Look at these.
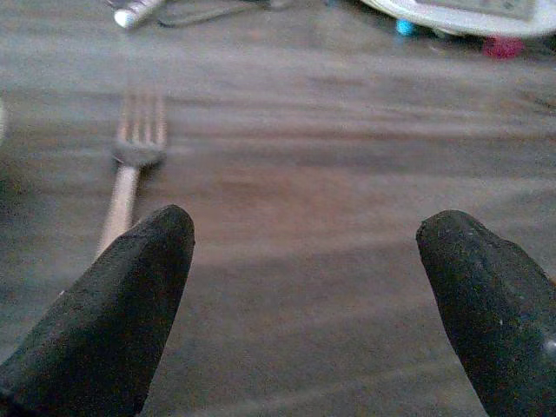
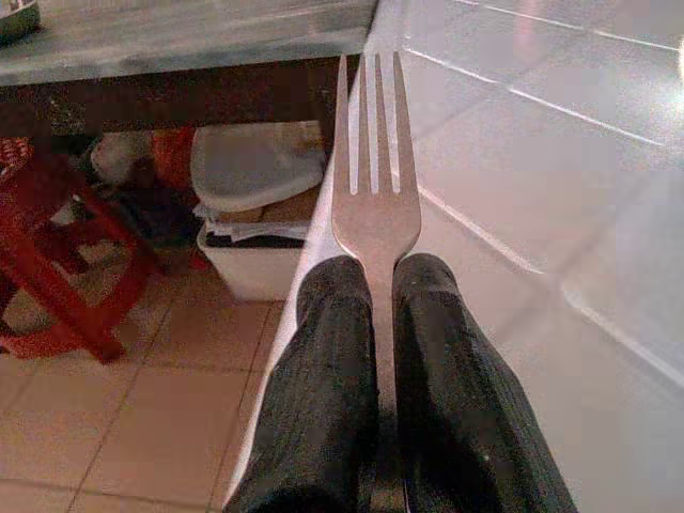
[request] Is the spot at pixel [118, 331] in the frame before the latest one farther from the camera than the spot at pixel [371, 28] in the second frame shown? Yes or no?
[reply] No
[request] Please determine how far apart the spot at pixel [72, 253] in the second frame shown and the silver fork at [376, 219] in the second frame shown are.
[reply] 128.2 centimetres
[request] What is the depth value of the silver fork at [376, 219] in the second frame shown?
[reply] 11.4 centimetres
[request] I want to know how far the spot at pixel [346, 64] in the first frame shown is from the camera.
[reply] 26.9 centimetres
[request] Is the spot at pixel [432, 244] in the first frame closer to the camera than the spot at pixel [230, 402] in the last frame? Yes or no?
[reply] Yes
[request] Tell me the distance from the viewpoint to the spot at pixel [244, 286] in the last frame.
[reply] 100.4 centimetres
